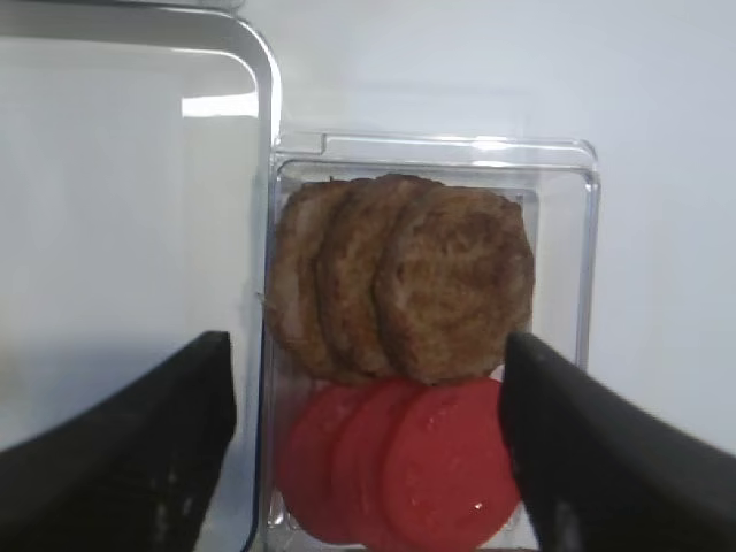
<question>Quick one: is the red tomato slice at (451, 493) leftward of the tool tip?</question>
<answer>no</answer>
<question>Distance of the red tomato slice at (451, 493) from the lens? Use cm.</question>
<answer>26.1</answer>
<question>distance left right from fingers to the meat patty at (453, 288)? Use cm. Positive means left.</question>
<answer>-3.6</answer>
<question>In the eye-in-hand camera, how far vertically is the red tomato slice at (451, 493) from the gripper's approach line? Use cm. Count up as positive.</question>
<answer>-12.9</answer>
